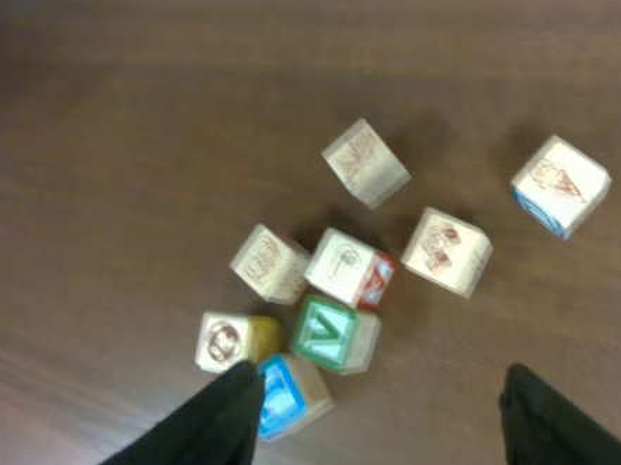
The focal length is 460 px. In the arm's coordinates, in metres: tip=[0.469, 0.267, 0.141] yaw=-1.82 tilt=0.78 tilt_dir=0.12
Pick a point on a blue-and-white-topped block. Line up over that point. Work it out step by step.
Blue-and-white-topped block: at (561, 182)
Where the gripper would land: (477, 365)
Error right in the image ~ 0.047 m
Error up in the image ~ 0.080 m
Image right, in the arm's axes = (cos(yaw), sin(yaw)) = (cos(-1.82), sin(-1.82)) = (-0.247, -0.969)
Image up, in the arm's axes = (-sin(yaw), cos(yaw)) = (0.969, -0.247)
Move = error right * image right + error up * image up = 0.047 * (-0.247, -0.969) + 0.080 * (0.969, -0.247) = (0.066, -0.065) m
Target = tip + move = (0.469, 0.267) + (0.066, -0.065) = (0.535, 0.202) m
Distance to move = sqrt(0.066**2 + (-0.065)**2) = 0.093 m
Lined up to begin with (within 0.02 m)? 0.093 >= 0.02, so no
